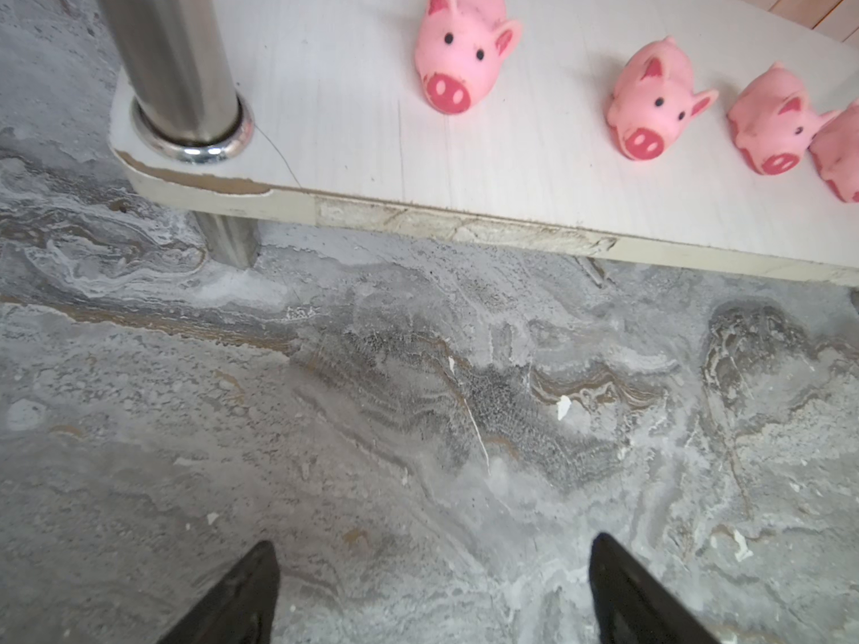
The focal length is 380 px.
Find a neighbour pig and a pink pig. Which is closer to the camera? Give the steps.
Neighbour pig: pixel (857, 151), depth ≈ 19.9 cm
Pink pig: pixel (469, 37), depth ≈ 12.4 cm
Compare the depths: 12.4 < 19.9
Closer: pink pig
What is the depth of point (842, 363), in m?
0.273
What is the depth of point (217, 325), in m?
0.157
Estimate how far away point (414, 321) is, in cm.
18.4
